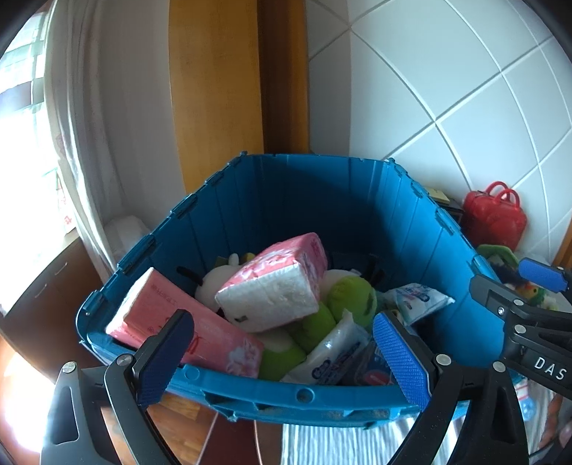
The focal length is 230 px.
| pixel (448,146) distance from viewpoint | 59.5 centimetres |
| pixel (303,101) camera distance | 55.8 centimetres |
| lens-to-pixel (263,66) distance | 50.7 centimetres |
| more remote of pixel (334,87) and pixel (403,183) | Pixel (334,87) |
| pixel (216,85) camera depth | 52.8 centimetres |
